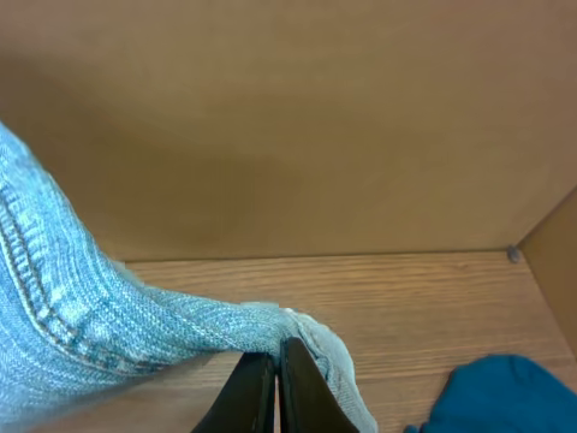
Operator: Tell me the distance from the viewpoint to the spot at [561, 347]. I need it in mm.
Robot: 530 mm
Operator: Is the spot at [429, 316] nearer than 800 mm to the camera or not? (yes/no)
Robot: yes
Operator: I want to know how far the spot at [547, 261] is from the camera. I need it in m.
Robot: 0.564 m
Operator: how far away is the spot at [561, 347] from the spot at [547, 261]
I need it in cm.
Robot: 11.5 cm
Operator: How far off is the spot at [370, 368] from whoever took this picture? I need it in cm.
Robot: 48.3 cm
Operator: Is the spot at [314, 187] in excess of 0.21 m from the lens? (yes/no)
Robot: yes
